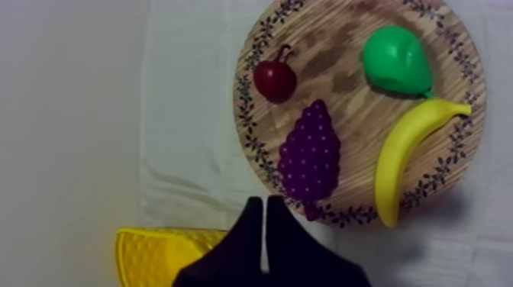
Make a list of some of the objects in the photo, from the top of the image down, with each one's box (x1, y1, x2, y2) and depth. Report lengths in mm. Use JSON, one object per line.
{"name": "round wooden plate", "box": [234, 0, 486, 227], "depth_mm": 352}
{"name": "green toy pear", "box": [363, 26, 433, 98], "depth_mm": 258}
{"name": "red toy cherry", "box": [253, 45, 297, 104], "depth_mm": 350}
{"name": "yellow toy banana", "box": [375, 98, 472, 227], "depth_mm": 266}
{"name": "purple toy grapes", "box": [278, 100, 340, 221], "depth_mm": 320}
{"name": "yellow plastic basket", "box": [115, 228, 227, 287], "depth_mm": 487}

